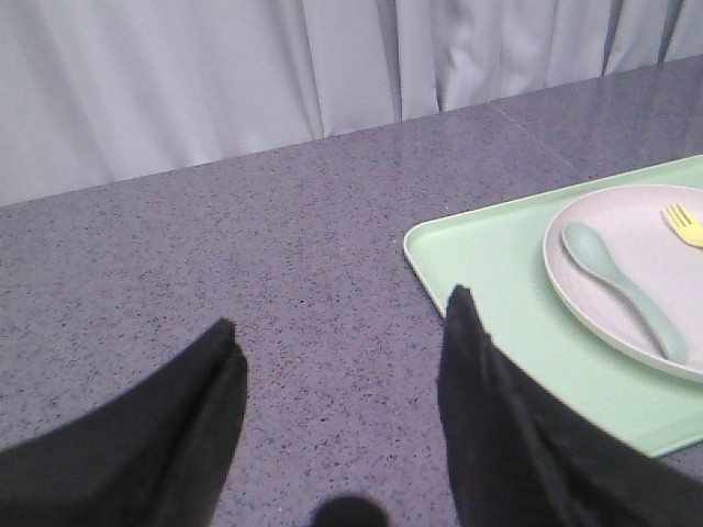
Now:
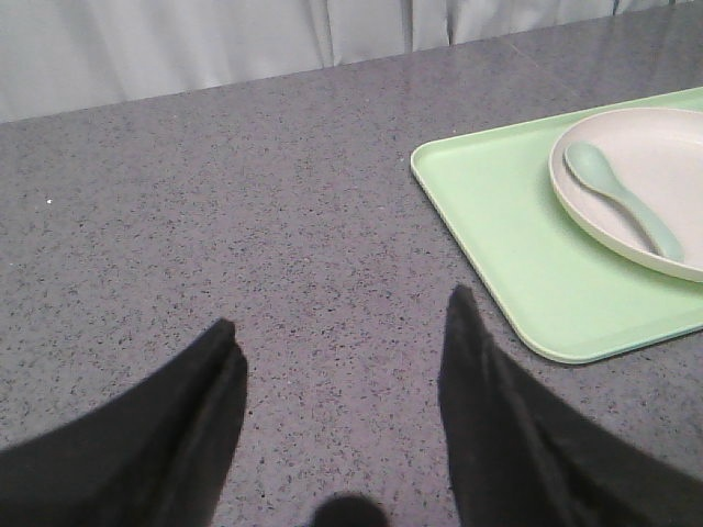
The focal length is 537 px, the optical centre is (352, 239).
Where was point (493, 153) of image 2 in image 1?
[488, 232]
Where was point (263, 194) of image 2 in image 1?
[252, 284]
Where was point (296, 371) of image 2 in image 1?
[286, 498]
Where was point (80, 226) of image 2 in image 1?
[63, 326]
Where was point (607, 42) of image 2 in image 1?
[597, 106]
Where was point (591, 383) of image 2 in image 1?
hidden
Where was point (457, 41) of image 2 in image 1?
[447, 108]
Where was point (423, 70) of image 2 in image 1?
[413, 141]
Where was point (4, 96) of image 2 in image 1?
out of view
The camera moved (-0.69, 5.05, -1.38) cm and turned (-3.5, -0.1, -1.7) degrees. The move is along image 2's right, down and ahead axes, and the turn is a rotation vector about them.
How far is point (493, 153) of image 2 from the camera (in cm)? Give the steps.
In image 1: (488, 232)
Lens distortion: small
With the camera's turn undone = (488, 232) rotated by (3.5, 0.1, 1.7) degrees = (490, 203)
Disparity in y = 203 - 153 = 50 px
Pixels from centre = 203 - 239 = -36 px
Depth = (focal length × move down - pixels from centre × move ahead) / disparity = (537 × 5.05 - (-36) × (-1.38)) / 50 = (2711.85 - 49.68) / 50 = 2662.17 / 50 = 53.2 cm
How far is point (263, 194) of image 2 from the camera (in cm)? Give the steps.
In image 1: (252, 284)
Lens distortion: small
With the camera's turn undone = (252, 284) rotated by (3.5, 0.1, 1.7) degrees = (252, 248)
Disparity in y = 248 - 194 = 54 px
Pixels from centre = 248 - 239 = 9 px
Depth = (focal length × move down - pixels from centre × move ahead) / disparity = (537 × 5.05 - 9 × (-1.38)) / 54 = (2711.85 - (-12.42)) / 54 = 2724.27 / 54 = 50.4 cm
